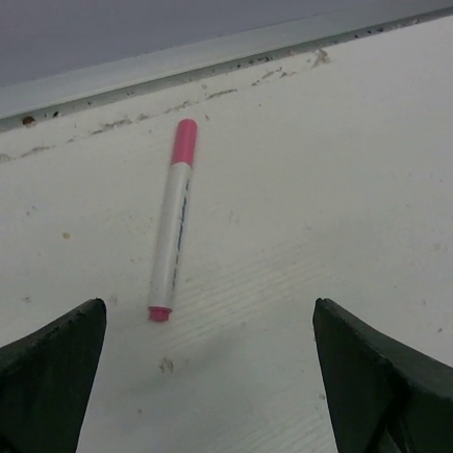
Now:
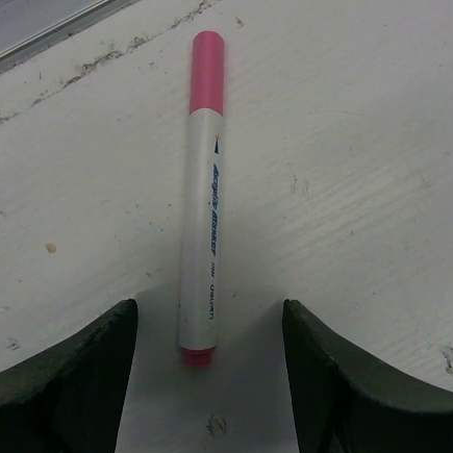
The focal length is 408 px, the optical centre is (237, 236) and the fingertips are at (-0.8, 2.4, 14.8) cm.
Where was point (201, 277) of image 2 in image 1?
[169, 263]
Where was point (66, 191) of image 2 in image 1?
[82, 200]
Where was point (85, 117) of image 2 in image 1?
[102, 155]
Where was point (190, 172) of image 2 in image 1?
[167, 199]
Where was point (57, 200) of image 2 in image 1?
[75, 205]
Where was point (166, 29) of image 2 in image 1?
[161, 113]
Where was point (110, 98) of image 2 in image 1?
[120, 147]
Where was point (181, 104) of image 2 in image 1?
[166, 158]
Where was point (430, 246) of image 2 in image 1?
[308, 262]
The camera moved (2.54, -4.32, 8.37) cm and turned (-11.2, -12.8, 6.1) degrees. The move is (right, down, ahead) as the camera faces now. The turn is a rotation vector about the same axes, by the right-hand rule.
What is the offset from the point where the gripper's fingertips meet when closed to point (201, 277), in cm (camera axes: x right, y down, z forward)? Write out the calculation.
Match in image 1: (169, 263)
Lens distortion: small
With the camera's turn undone = (169, 263) rotated by (11.2, 12.8, -6.1) degrees = (260, 185)
Shift in y = 185 − 277 = -92 px
Pixels from centre = 185 − 236 = -51 px
Depth = (focal length × move down − pixels from centre × move ahead) / shift = (408 × (-4.32) − (-51) × 8.37) / (-92) = (-1762.56 − (-426.87)) / (-92) = -1335.69 / (-92) = 14.5 cm
Right of the camera = (x − centre x) × depth / focal length = (201 − 237) × 14.5 / 408 = -1.3 cm
Down from the camera = (y − centre y) × depth / focal length = (277 − 236) × 14.5 / 408 = 1.5 cm
From the fingertips = (right, down, depth) − fingertips = (-1.3, 1.5, 14.5) − (-0.8, 2.4, 14.8) = (-0.5, -0.9, -0.3) cm
Would the fingertips close on that exact spot? maybe
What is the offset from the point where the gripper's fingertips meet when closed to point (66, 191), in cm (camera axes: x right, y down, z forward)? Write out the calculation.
Match in image 1: (82, 200)
Lens distortion: small
With the camera's turn undone = (82, 200) rotated by (11.2, 12.8, -6.1) degrees = (169, 133)
Shift in x = 169 − 66 = 103 px
Pixels from centre = 169 − 237 = -68 px
Depth = (focal length × move right − pixels from centre × move ahead) / shift = (408 × 2.54 − (-68) × 8.37) / 103 = (1036.32 − (-569.16)) / 103 = 1605.48 / 103 = 15.6 cm
Right of the camera = (x − centre x) × depth / focal length = (66 − 237) × 15.6 / 408 = -6.5 cm
Down from the camera = (y − centre y) × depth / focal length = (191 − 236) × 15.6 / 408 = -1.7 cm
From the fingertips = (right, down, depth) − fingertips = (-6.5, -1.7, 15.6) − (-0.8, 2.4, 14.8) = (-5.7, -4.1, 0.8) cm
Would the fingertips close on that exact spot? no
